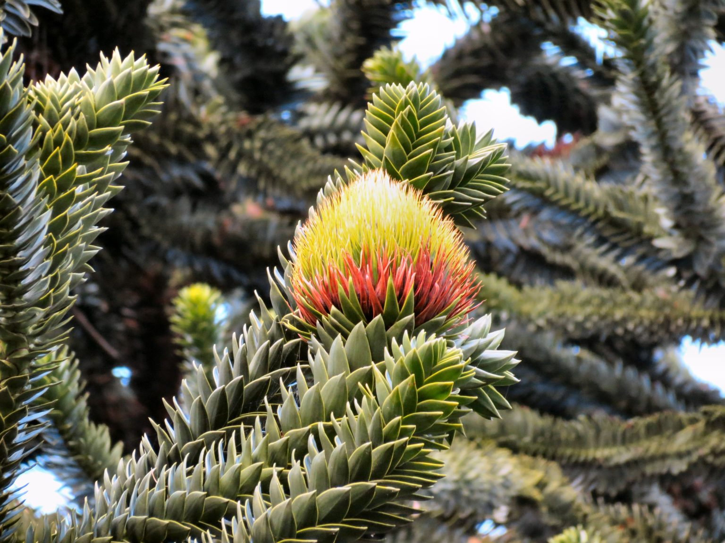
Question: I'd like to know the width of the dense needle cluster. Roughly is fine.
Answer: 12cm.

